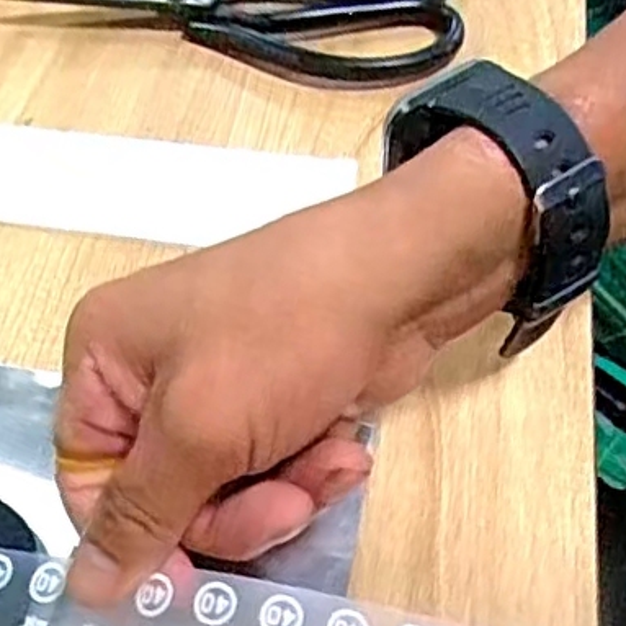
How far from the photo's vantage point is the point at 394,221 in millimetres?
219

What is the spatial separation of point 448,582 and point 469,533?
0.63 inches

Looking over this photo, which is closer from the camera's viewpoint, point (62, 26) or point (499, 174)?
point (499, 174)

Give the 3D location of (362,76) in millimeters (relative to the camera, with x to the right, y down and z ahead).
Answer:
(20, -98, 390)

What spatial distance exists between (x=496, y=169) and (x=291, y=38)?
0.202 m

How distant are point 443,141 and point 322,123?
0.487 feet

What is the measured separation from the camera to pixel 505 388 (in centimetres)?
29.1

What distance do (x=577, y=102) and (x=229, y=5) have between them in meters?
0.214

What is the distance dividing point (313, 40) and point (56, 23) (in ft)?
0.358

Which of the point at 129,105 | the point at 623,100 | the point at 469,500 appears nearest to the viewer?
the point at 623,100

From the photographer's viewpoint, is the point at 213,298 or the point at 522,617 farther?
the point at 522,617

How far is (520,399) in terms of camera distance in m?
0.289

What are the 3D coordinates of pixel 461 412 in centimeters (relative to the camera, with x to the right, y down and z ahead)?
(4.5, 3.0, 28.5)

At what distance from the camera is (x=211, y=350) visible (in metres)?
0.210

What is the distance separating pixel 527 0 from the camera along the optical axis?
0.425 metres

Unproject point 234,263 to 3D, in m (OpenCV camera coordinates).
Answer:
(-0.018, -0.011, 0.220)

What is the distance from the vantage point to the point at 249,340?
0.209 meters

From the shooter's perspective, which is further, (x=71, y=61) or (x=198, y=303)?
(x=71, y=61)

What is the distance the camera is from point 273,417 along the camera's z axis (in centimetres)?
20.7

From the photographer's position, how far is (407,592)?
0.818 ft

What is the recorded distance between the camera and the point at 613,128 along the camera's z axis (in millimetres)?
231

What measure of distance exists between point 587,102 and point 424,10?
194 millimetres

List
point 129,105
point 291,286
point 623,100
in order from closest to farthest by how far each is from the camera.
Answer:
point 291,286 < point 623,100 < point 129,105
